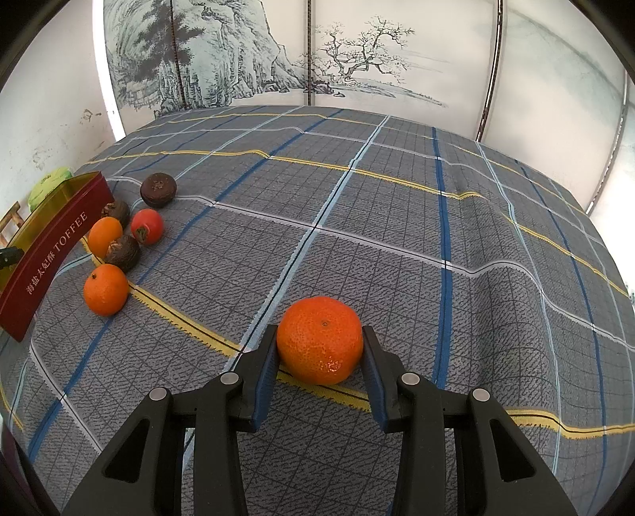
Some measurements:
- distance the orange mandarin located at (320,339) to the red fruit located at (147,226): 0.17 m
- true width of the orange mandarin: 0.04 m
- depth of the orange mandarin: 0.10 m
